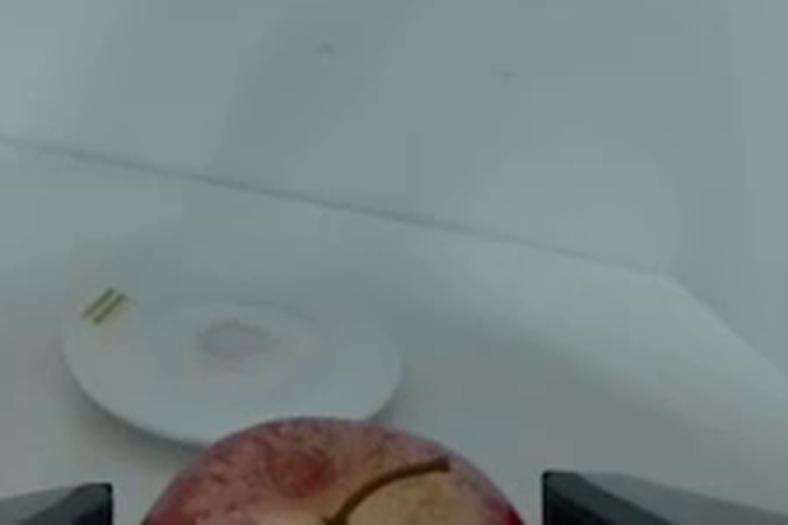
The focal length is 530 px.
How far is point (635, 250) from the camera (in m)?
0.51
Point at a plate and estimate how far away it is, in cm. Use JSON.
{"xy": [232, 369], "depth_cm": 23.8}
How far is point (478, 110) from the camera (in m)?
0.49
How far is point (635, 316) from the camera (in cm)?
40.2
